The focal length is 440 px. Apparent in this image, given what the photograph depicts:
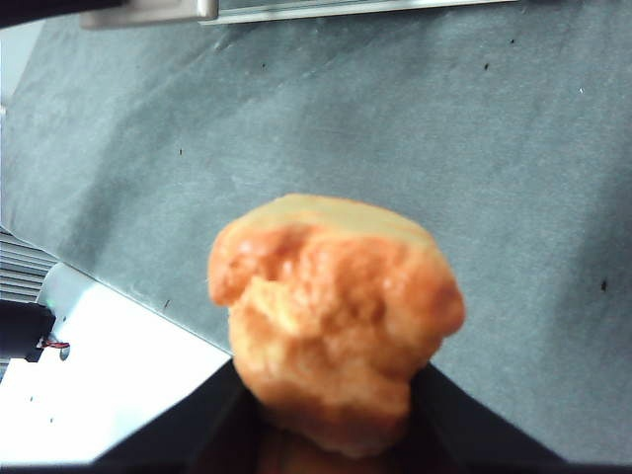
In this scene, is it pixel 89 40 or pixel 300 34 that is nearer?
pixel 300 34

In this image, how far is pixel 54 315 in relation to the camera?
1.680 feet

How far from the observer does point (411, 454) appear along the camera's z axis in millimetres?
90

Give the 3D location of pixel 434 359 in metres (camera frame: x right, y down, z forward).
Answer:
(0.068, 0.077, 0.275)

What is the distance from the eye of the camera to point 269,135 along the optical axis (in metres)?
0.404

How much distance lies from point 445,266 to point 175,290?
374mm

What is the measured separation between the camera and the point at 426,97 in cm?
32.6

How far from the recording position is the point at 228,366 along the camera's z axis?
9.8 cm

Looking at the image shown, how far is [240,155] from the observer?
418 millimetres

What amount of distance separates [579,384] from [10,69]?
3.018 ft

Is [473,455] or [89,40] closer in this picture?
[473,455]

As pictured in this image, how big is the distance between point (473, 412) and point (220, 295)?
0.166 feet

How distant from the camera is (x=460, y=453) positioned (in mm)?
68

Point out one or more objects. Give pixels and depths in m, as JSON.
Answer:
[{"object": "golden-orange bread", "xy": [336, 316], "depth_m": 0.077}]

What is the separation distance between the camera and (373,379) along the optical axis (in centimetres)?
7.8

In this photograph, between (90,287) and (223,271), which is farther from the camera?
(90,287)

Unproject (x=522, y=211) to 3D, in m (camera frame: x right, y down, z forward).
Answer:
(0.120, -0.014, 0.270)

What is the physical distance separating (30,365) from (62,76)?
42.1cm
